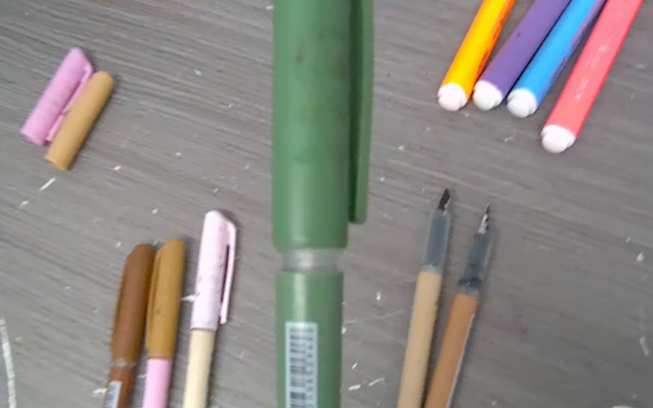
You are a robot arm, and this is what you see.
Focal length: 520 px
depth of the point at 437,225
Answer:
258 mm
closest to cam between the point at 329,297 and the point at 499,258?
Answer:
the point at 329,297
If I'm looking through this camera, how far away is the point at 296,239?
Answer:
82 mm
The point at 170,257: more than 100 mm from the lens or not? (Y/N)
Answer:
Y
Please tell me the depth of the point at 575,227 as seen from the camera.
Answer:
259 mm
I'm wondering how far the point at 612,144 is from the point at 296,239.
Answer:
244 mm
